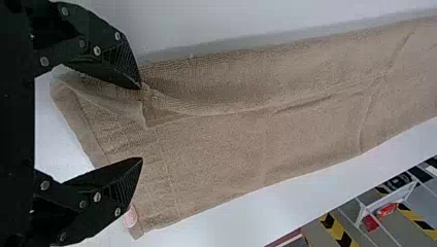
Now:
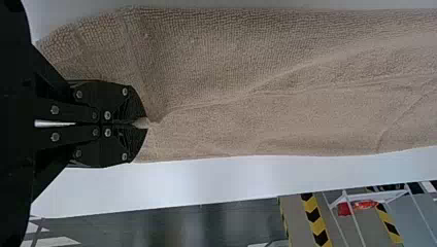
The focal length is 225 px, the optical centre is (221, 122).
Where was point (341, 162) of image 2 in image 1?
[337, 172]
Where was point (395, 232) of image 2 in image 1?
[429, 227]
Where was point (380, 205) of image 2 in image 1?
[401, 204]
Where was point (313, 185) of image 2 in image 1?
[324, 203]
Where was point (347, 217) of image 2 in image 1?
[377, 230]
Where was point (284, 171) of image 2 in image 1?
[293, 199]
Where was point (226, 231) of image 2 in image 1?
out of view
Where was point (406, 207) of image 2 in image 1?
[425, 197]
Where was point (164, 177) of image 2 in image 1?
[187, 245]
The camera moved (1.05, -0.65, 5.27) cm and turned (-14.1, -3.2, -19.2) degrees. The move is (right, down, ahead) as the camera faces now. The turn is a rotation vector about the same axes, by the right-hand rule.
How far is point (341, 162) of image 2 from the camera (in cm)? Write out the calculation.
In image 1: (337, 172)
Lens distortion: small
With the camera's turn undone = (337, 172) rotated by (14.1, 3.2, 19.2) degrees = (334, 154)
Disparity in y = 154 - 162 = -8 px, too small to triangulate
Depth ≈ 44.5 cm
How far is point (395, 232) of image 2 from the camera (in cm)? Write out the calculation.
In image 1: (429, 227)
Lens distortion: small
With the camera's turn undone = (429, 227) rotated by (14.1, 3.2, 19.2) degrees = (393, 228)
Disparity in y = 228 - 232 = -4 px, too small to triangulate
Depth ≈ 191.0 cm
